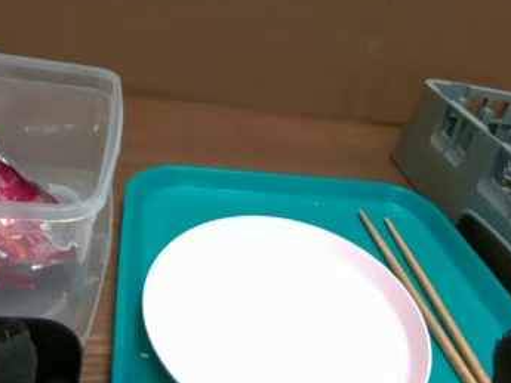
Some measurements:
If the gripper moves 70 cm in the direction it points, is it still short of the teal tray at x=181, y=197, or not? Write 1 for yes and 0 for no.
0
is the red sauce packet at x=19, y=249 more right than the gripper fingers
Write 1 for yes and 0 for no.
0
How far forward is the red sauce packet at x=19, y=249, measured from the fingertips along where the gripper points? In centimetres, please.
11.6 cm
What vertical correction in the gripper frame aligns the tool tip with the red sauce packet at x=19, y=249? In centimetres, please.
down by 5.7 cm
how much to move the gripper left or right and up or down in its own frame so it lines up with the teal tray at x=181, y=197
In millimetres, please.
left by 75 mm, down by 129 mm
